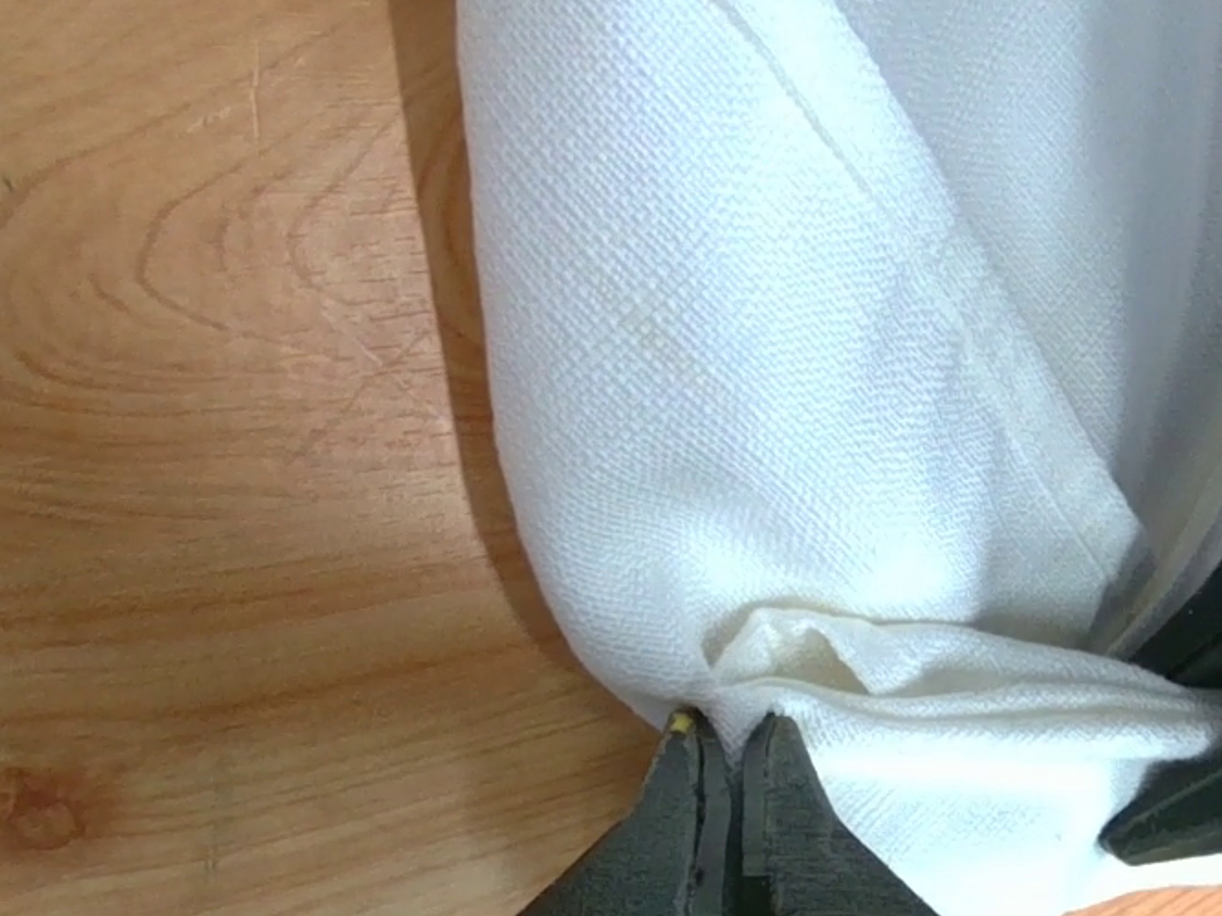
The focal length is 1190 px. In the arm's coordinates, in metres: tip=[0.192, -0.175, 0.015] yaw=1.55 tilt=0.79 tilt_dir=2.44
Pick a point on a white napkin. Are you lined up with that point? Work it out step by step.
White napkin: at (949, 196)
Spot straight below the gripper: (693, 719)
Offset right in the image: about 0.029 m
Offset up in the image: about 0.067 m
Image right, in the arm's axes = (cos(yaw), sin(yaw)) = (cos(1.55), sin(1.55)) = (0.021, 1.000)
Image up, in the arm's axes = (-sin(yaw), cos(yaw)) = (-1.000, 0.021)
Move = offset right * image right + offset up * image up = 0.029 * (0.021, 1.000) + 0.067 * (-1.000, 0.021) = (-0.066, 0.030) m
Target = tip + move = (0.192, -0.175) + (-0.066, 0.030) = (0.126, -0.145) m
Length of the move = sqrt((-0.066)^2 + 0.030^2) = 0.072 m
Lined up (within 0.02 m)? 0.072 >= 0.02, so no
